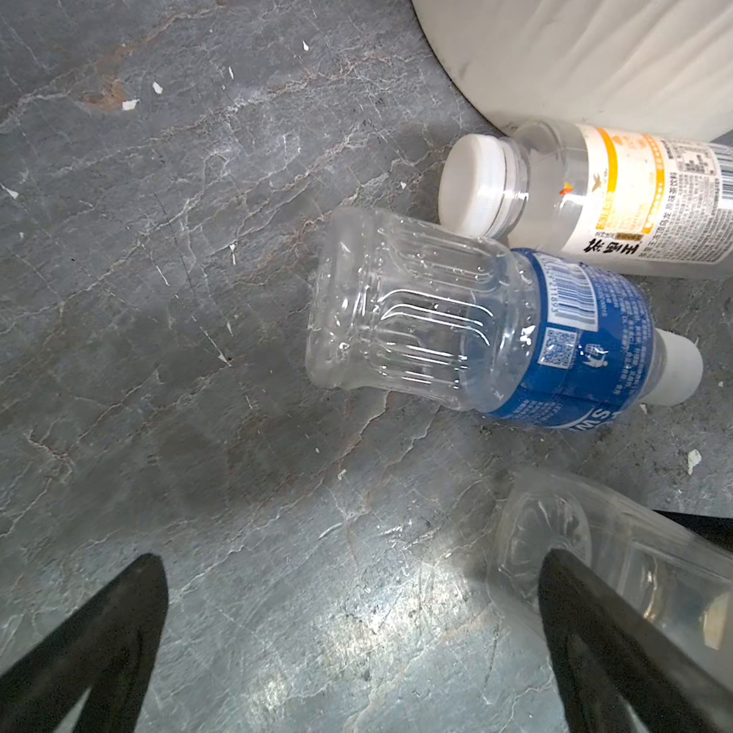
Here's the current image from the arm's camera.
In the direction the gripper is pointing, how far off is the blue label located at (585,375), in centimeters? 5.9 centimeters
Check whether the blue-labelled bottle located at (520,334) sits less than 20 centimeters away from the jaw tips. Yep
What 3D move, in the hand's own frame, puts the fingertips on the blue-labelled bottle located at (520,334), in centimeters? Right 5.6 centimeters; up 3.0 centimeters; forward 6.2 centimeters
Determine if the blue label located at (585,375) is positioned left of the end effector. Nope
